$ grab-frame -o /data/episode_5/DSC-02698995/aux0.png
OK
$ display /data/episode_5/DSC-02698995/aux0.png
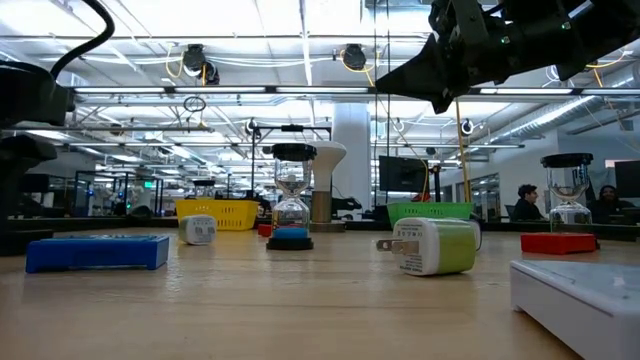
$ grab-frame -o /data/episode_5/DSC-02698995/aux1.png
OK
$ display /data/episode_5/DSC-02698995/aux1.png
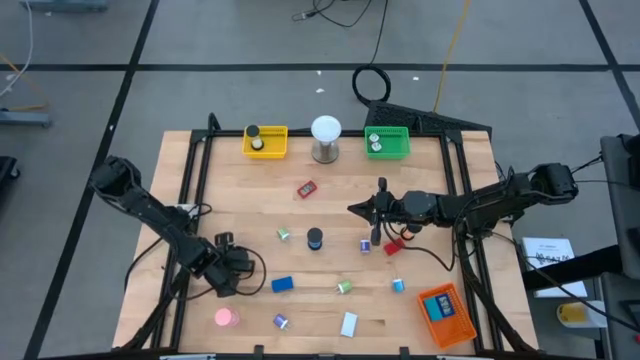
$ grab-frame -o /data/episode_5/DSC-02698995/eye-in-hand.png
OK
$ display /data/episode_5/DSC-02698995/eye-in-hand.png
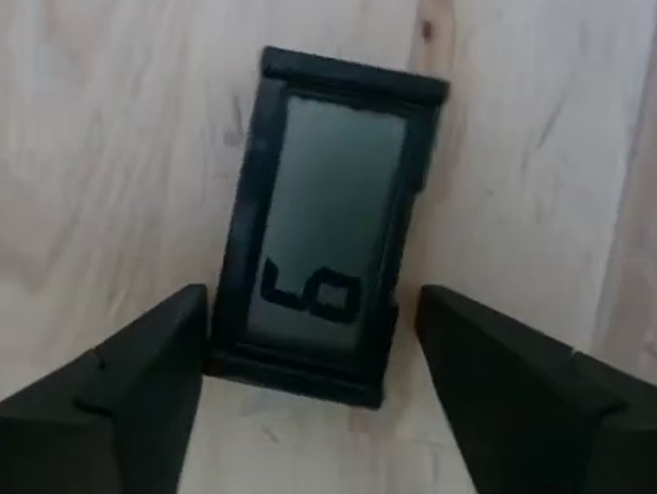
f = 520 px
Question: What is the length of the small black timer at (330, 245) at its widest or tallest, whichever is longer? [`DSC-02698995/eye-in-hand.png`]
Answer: 5.5 centimetres.

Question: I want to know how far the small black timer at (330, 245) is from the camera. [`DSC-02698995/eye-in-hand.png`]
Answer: 8.6 centimetres.

